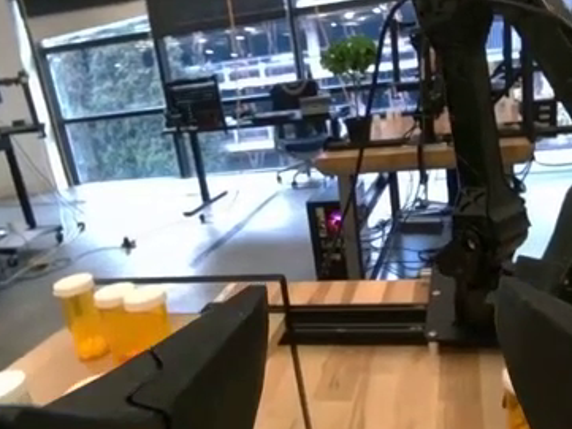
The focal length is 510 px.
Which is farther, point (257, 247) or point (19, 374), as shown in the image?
point (257, 247)

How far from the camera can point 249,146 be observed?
4640mm

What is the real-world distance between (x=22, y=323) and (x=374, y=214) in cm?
195.8

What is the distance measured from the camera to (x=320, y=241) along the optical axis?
8.484 ft

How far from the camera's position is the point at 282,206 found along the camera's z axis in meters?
4.196

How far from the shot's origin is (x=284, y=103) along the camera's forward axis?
4.343 meters

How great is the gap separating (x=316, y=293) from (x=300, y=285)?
0.046m

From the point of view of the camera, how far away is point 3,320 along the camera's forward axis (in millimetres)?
2881

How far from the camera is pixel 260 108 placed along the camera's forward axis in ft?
14.792

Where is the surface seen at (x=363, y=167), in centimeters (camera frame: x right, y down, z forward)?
(29.1, -17.6, 188.3)

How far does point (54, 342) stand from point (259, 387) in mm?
387

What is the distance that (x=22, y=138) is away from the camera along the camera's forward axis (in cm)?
439.6

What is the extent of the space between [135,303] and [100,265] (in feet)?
11.099

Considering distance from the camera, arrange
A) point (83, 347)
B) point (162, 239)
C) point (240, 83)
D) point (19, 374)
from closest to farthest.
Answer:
point (19, 374)
point (83, 347)
point (162, 239)
point (240, 83)

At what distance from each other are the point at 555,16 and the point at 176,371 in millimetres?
474

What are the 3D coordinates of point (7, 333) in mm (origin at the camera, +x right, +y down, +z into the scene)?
(-1400, 602, 2716)

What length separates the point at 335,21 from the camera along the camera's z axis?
4.173 meters

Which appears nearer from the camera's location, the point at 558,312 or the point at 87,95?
the point at 558,312

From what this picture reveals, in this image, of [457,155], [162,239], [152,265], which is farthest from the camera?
[162,239]

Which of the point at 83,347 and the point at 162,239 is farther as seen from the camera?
the point at 162,239

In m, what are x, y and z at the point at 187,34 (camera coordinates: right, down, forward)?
(-0.829, -1.552, 4.500)

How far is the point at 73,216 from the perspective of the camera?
4.520 metres

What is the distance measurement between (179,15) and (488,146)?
14.450ft
